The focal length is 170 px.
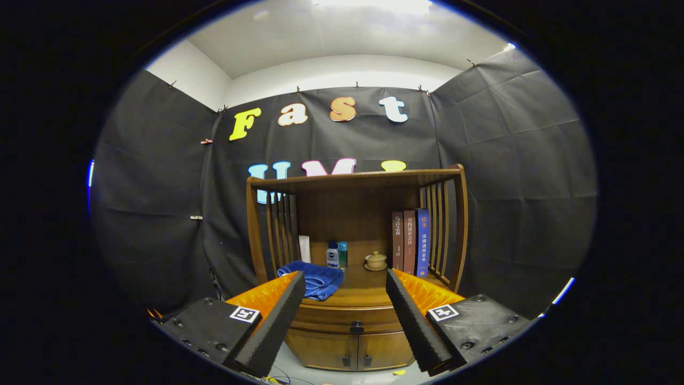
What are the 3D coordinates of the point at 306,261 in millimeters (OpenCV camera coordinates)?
(-162, 293, 668)

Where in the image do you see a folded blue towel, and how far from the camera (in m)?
(317, 279), 0.450 m

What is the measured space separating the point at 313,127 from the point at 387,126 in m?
0.547

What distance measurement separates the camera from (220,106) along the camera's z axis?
4.062 feet

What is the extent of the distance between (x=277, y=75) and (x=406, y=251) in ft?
7.147

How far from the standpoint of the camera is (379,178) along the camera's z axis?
0.424 meters

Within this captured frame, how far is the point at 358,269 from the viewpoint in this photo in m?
0.643

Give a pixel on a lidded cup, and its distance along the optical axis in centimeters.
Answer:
(375,261), 60.3 centimeters

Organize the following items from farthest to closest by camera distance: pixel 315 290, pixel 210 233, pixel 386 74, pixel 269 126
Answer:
pixel 386 74 → pixel 269 126 → pixel 210 233 → pixel 315 290

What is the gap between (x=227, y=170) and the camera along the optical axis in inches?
43.24

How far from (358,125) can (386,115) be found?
0.837ft

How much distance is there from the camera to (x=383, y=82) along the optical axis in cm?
128.7

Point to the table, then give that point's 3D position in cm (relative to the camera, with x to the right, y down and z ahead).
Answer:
(364, 292), at (5.5, 31.4, 45.0)

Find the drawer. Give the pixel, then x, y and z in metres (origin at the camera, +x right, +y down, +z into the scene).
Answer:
(350, 316), at (0.012, 0.363, 0.372)

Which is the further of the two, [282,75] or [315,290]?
[282,75]

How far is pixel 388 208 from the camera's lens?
0.712 metres

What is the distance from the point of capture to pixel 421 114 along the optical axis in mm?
1187

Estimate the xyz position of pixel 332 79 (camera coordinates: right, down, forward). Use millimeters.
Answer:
(-132, -1336, 1305)

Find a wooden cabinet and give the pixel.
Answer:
(352, 341)

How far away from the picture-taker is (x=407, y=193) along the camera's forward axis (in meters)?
0.706

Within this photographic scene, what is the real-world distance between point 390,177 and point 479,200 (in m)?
0.774

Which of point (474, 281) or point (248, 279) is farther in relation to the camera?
point (248, 279)
